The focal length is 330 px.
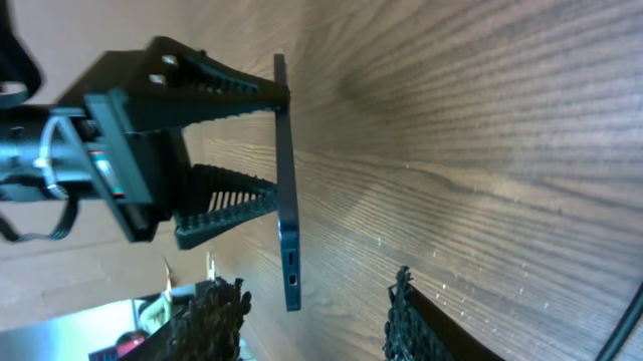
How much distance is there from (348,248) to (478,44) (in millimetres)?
209

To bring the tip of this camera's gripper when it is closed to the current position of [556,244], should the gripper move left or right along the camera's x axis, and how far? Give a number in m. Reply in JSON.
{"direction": "right", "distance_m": 0.121}

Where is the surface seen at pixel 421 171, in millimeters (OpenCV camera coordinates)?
(73, -5, 233)

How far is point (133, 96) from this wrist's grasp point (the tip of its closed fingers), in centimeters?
11.5

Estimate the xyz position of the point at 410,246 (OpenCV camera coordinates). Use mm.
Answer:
(71, 52, 251)

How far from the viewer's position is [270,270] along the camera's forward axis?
1.682 ft

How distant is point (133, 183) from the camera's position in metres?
0.168

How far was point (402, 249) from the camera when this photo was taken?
0.259 metres

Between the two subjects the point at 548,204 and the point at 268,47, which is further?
the point at 268,47

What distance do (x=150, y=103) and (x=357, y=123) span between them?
18.2cm

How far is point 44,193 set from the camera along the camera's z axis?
17.4 cm

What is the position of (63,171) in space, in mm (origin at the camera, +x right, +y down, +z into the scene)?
(-132, -4, 167)

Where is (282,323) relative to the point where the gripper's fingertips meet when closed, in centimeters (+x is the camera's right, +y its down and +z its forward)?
(-5.4, 18.5, 40.0)

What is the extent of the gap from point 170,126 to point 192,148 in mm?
699

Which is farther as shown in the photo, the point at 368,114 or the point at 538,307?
the point at 368,114

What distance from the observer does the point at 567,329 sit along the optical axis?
0.165 meters

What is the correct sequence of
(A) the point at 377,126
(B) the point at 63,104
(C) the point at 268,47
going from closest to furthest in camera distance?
(B) the point at 63,104 < (A) the point at 377,126 < (C) the point at 268,47

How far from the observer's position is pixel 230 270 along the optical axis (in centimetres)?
72.3

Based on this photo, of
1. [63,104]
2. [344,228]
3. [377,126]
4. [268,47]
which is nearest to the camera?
[63,104]

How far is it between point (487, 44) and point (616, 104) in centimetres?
7.0

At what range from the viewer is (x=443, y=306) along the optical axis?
0.230 m

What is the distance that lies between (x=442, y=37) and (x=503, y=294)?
16.2 cm

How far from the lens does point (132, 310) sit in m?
3.522

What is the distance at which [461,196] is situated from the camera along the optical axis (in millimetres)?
208

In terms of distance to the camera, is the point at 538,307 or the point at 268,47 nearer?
the point at 538,307

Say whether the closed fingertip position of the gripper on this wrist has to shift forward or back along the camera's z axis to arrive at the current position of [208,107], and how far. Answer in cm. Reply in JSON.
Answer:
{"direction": "forward", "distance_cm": 6.2}

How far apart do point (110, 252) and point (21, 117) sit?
68.7cm
